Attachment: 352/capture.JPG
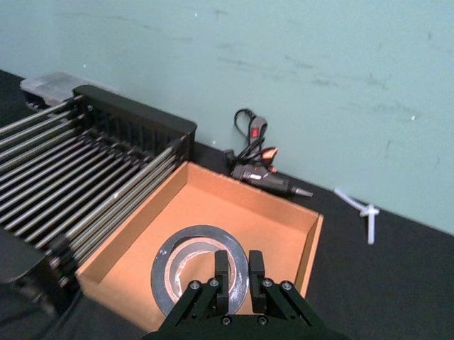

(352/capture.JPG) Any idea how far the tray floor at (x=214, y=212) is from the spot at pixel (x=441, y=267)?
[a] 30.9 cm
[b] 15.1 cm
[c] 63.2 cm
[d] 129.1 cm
[a]

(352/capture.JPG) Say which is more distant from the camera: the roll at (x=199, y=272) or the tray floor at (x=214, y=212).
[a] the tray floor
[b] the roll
[a]

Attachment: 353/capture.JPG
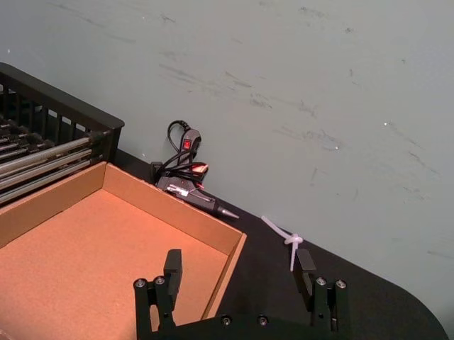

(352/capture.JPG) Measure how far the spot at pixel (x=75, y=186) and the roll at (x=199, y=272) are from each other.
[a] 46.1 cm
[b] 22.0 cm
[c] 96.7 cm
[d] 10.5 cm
[b]

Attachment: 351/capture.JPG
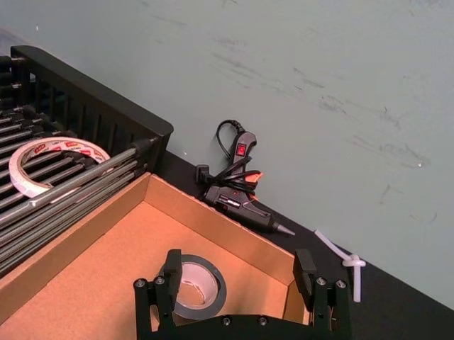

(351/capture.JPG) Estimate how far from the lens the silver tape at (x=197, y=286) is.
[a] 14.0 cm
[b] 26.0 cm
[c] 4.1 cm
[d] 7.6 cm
[b]

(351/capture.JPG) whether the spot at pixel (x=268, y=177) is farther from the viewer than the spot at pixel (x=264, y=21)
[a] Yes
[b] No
[a]

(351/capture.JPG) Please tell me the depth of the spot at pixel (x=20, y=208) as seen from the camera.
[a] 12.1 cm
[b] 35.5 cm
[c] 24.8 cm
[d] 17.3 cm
[d]

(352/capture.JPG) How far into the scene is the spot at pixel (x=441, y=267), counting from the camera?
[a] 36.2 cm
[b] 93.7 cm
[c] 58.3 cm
[a]

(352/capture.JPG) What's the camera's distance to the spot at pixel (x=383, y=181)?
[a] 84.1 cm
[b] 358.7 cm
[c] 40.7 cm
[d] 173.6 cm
[c]

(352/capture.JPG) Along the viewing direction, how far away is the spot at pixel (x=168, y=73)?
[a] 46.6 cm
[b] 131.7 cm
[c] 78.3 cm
[a]

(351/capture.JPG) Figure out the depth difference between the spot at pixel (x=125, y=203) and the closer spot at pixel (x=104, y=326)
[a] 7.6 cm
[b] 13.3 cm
[a]

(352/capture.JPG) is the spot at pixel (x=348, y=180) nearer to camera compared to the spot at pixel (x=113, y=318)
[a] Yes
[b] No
[b]

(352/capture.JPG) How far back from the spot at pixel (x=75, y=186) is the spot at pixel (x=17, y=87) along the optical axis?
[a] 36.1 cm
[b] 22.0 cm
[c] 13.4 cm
[b]

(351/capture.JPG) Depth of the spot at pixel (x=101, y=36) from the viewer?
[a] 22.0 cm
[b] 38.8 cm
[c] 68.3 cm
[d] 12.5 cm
[b]

